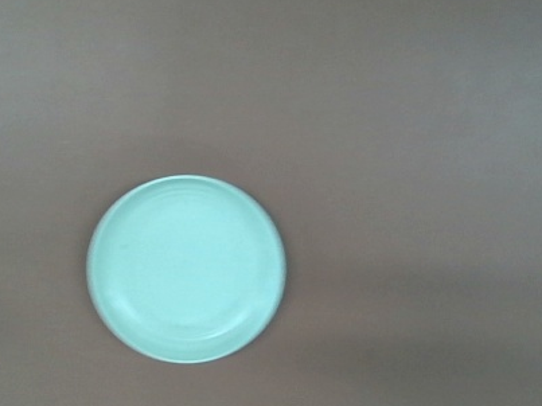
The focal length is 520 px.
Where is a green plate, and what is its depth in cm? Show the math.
Location: (188, 270)
Endpoints: (86, 269), (285, 269)
Size in pixels = 285 - 86 = 199 px
True size: about 20.4 cm
Distance from the camera = focal length * true size / size in pixels = 520 * 20.4 / 199 = 53.3 cm
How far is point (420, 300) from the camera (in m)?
0.561
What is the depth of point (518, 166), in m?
0.527
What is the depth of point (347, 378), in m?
0.583
